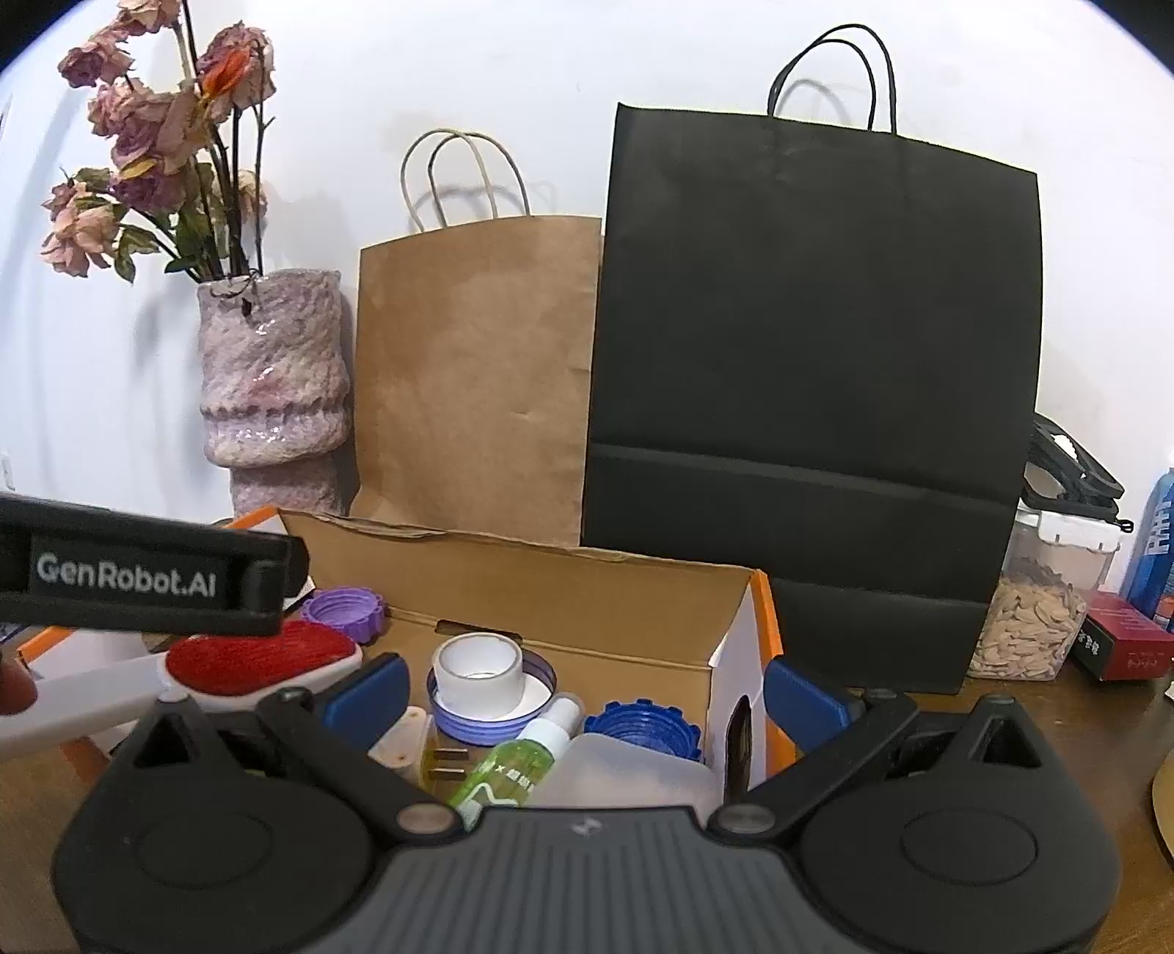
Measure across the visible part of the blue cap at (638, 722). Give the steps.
Physical span ≈ 4.8 cm
Edges: (600, 712), (701, 738)
Span in the image = √((701 - 600)² + (738 - 712)²) = 104 px
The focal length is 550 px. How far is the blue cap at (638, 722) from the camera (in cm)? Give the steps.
Distance from the camera = focal length · physical span / span in the image = 550 · 4.8 / 104 = 25.4 cm
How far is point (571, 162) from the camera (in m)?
0.336
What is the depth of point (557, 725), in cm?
23.0
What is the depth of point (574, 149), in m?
0.332
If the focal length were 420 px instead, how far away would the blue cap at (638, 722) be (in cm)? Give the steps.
Distance from the camera = focal length · physical span / span in the image = 420 · 4.8 / 104 = 19.4 cm
